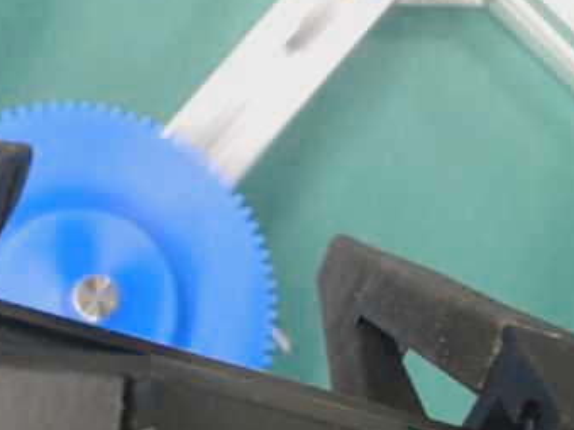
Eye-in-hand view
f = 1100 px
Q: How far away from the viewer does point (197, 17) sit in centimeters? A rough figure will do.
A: 36 cm
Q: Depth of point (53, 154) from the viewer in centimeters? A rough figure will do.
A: 30 cm
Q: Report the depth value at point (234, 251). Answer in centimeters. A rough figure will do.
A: 31 cm
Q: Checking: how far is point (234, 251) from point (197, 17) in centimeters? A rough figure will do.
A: 9 cm
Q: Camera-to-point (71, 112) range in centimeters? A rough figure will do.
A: 30 cm
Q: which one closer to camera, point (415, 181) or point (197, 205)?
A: Point (197, 205)
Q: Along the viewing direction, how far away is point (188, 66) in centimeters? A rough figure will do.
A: 36 cm
